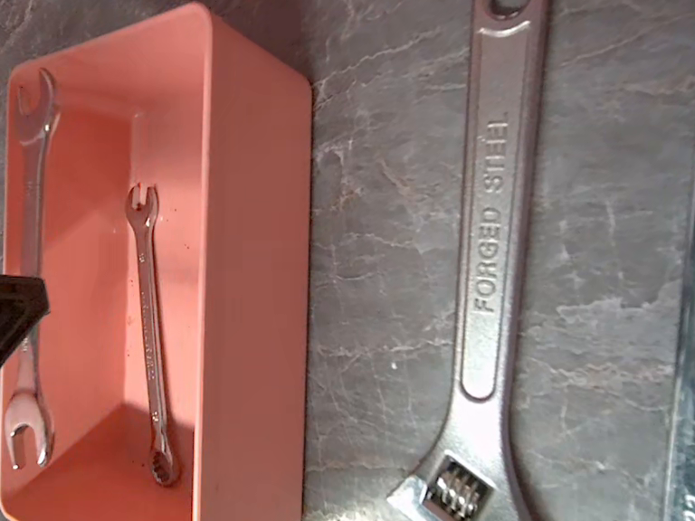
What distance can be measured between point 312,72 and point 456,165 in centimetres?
8.7

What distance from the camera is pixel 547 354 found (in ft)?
0.84

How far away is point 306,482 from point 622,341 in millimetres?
152

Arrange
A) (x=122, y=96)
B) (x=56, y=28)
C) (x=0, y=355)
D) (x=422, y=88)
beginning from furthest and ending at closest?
1. (x=56, y=28)
2. (x=122, y=96)
3. (x=422, y=88)
4. (x=0, y=355)

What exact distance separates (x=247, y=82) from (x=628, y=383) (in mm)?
174

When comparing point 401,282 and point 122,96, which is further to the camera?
point 122,96

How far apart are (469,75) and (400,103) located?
32 mm

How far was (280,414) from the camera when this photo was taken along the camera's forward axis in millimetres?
284

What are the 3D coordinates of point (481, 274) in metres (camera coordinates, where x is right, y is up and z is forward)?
(0.049, -0.005, 0.260)

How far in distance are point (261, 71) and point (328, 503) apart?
19.1 centimetres

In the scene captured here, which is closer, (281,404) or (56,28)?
(281,404)

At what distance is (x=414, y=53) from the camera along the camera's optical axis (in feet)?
0.92

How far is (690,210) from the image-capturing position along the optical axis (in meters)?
0.23

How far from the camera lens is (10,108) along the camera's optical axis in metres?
0.30

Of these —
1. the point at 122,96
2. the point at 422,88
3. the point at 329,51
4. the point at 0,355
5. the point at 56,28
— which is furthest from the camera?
the point at 56,28

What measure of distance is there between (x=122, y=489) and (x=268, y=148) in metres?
0.21

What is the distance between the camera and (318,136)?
0.31 m

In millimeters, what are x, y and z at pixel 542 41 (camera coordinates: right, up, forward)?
(69, 77, 253)

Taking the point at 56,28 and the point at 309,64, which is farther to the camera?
the point at 56,28

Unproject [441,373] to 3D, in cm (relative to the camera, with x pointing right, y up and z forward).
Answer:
(3.6, -4.4, 27.4)

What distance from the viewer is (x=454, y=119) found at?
0.894 ft

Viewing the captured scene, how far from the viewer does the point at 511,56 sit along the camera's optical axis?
0.26 meters

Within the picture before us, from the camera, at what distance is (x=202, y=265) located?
227 mm
